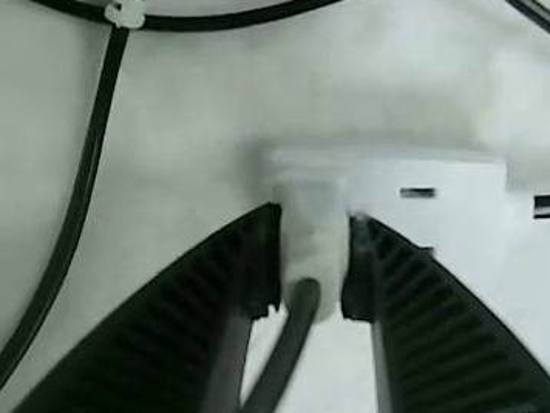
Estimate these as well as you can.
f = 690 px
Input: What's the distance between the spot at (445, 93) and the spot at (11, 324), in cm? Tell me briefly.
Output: Somewhere around 10.7 cm.
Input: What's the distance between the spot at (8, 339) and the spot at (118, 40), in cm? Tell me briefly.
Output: Somewhere around 6.9 cm.
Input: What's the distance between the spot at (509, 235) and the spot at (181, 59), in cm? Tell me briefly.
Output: Somewhere around 7.9 cm.
